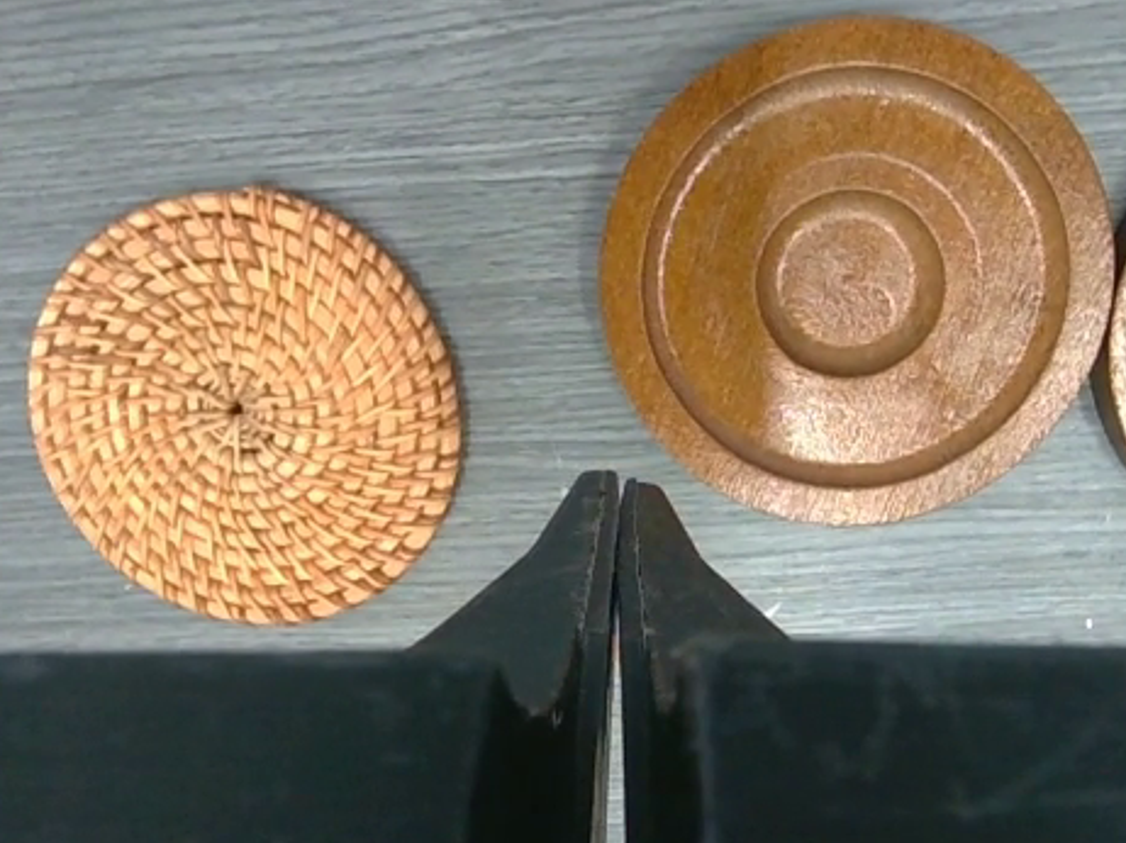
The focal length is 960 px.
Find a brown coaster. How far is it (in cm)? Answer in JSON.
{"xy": [244, 398], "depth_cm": 22.5}
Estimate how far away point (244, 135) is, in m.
0.217
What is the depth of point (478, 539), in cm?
23.4
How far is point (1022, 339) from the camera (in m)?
0.205
